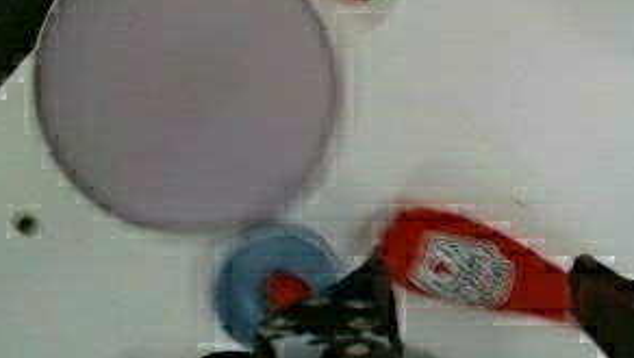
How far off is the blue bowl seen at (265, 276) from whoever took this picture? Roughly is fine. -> 57 cm.
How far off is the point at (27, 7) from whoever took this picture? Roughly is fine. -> 125 cm.
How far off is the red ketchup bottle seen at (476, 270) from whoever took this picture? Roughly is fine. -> 56 cm.
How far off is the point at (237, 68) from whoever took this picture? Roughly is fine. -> 54 cm.
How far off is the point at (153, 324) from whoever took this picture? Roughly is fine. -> 59 cm.
